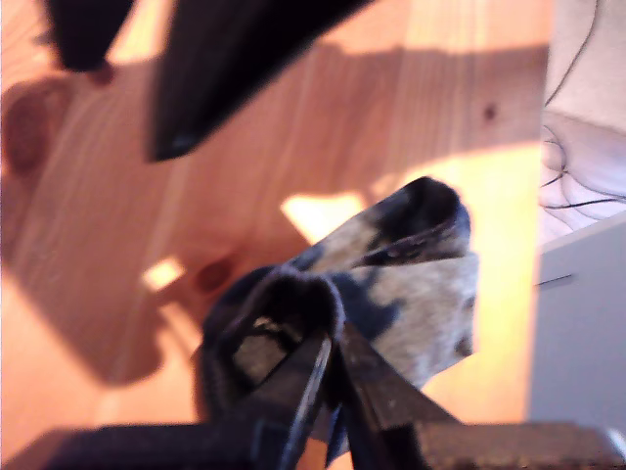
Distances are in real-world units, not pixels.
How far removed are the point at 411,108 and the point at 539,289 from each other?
368mm

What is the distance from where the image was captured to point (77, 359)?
0.17m

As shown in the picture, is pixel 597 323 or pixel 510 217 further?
pixel 597 323

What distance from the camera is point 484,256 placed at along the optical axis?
22.1cm

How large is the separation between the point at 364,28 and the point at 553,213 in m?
1.15

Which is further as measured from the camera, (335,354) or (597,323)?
(597,323)

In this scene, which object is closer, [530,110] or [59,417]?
[59,417]

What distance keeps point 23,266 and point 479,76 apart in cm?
23.6

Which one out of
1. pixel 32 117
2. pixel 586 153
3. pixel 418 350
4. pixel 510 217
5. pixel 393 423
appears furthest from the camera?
pixel 586 153

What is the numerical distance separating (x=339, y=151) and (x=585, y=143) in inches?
52.37

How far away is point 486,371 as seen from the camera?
0.21m

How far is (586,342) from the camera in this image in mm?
429

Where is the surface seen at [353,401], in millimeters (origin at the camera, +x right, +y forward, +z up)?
(7, 99, -35)

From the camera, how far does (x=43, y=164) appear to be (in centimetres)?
18.2

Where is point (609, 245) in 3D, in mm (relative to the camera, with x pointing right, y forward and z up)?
(286, 446, -1)

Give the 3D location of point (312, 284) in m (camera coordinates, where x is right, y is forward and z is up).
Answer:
(-0.003, 0.124, -0.011)

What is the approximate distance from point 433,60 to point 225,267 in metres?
0.16

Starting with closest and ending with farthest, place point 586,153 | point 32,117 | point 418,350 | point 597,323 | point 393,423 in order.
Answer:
point 393,423, point 418,350, point 32,117, point 597,323, point 586,153

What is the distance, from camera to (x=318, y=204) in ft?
0.68

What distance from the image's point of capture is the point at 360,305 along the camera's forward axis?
150 millimetres

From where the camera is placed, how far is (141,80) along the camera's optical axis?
0.20 m

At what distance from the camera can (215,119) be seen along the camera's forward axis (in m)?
0.09
